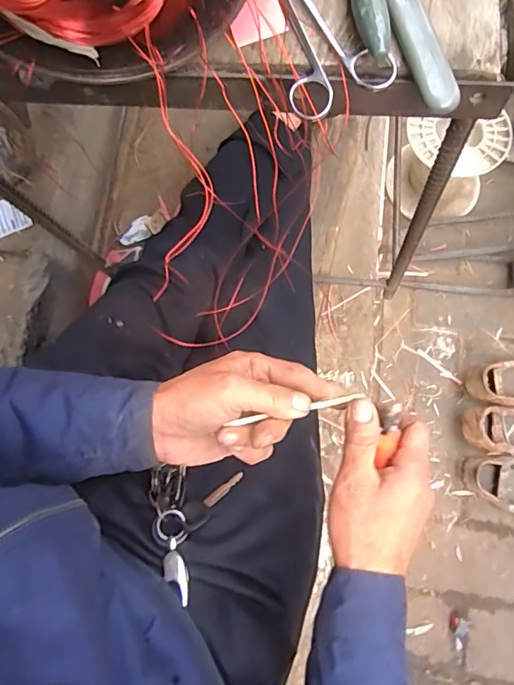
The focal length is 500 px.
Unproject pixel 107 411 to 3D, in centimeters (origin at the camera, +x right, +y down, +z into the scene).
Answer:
(-10.6, 4.6, 38.7)

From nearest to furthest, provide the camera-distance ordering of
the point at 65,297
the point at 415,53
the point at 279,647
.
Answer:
the point at 415,53
the point at 279,647
the point at 65,297

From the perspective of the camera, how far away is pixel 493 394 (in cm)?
99.6

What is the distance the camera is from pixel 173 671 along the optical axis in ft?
1.256

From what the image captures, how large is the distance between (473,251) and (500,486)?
1.629 feet

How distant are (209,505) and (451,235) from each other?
2.807 ft

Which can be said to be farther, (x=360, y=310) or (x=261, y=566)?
(x=360, y=310)

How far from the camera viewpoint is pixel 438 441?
1.048m

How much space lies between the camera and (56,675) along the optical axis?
0.879 ft

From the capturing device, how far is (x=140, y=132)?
1.029 metres

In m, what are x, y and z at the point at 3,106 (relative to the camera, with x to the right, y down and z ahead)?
(-0.423, -0.401, 0.836)

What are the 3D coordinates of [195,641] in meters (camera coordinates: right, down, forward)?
(-0.044, 0.228, 0.440)

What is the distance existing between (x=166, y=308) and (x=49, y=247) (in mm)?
358

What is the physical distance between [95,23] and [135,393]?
9.89 inches

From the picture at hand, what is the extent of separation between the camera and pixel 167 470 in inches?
20.72

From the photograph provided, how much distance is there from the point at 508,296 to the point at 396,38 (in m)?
0.902

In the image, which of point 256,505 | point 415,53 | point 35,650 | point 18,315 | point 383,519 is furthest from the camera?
point 18,315

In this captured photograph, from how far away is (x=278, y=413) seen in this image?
0.389 m

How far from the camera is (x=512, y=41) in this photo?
1.028 feet

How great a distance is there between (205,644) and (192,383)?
0.217 metres

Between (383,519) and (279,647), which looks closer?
(383,519)

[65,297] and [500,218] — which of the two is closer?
[65,297]

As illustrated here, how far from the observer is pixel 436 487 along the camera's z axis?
103.2cm
